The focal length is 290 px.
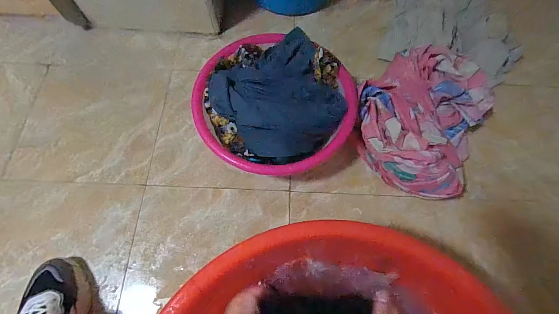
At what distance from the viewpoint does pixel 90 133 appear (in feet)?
2.085

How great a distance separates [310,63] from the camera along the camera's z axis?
555 mm

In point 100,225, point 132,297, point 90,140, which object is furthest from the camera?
point 90,140

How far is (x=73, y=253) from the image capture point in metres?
0.535

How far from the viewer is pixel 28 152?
0.605m

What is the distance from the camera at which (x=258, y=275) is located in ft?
1.516

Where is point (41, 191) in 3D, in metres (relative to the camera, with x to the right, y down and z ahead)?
(-0.476, 0.069, 0.577)

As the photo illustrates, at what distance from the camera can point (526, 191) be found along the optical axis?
63.6 centimetres

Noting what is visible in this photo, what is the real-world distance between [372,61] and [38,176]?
0.798 m

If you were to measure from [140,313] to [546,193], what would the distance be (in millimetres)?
836

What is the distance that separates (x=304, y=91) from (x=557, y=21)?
2.112 feet

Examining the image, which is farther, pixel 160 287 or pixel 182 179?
pixel 182 179

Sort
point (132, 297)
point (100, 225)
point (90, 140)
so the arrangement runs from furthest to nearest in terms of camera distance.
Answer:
point (90, 140) → point (100, 225) → point (132, 297)

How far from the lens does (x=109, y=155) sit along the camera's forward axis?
619mm

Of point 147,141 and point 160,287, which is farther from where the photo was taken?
point 147,141

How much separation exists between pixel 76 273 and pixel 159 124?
322 millimetres

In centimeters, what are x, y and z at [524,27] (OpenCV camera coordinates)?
(61.2, -32.5, 71.9)

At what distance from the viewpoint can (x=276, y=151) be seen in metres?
0.550

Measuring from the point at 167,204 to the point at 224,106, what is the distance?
0.742ft

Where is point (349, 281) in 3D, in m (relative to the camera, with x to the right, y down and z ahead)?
(0.120, 0.213, 0.495)

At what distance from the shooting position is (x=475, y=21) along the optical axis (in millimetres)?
800

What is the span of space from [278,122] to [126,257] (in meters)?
0.379

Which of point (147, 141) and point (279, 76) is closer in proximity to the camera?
point (279, 76)
